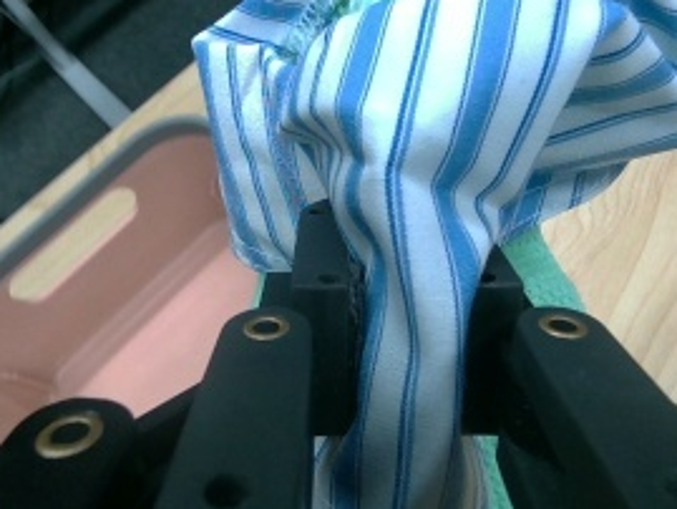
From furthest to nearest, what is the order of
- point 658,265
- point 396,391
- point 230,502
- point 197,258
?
point 197,258, point 658,265, point 396,391, point 230,502

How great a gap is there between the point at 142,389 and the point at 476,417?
268mm

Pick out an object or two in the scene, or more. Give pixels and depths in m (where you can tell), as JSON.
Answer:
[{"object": "striped cloth", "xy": [466, 139], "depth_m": 0.081}, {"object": "green cloth", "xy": [544, 268]}]

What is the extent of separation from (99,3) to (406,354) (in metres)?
1.757

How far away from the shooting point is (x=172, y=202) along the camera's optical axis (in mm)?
320

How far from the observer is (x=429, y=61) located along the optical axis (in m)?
0.081

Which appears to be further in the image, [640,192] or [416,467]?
[640,192]

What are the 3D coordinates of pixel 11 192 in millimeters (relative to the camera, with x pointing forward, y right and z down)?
(1252, -754, -142)

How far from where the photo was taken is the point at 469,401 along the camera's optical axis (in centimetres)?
8.5

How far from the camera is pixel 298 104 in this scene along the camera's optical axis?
9.3 centimetres

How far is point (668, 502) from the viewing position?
0.160 ft

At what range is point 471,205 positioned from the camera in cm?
8.5

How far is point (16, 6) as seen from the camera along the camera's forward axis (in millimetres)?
1383

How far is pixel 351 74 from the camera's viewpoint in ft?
0.279

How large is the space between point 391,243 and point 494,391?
0.028 m

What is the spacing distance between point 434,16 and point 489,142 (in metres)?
0.021

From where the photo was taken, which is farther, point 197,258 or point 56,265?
point 197,258

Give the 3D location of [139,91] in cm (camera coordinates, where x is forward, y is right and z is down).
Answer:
(132.2, -48.4, -39.5)
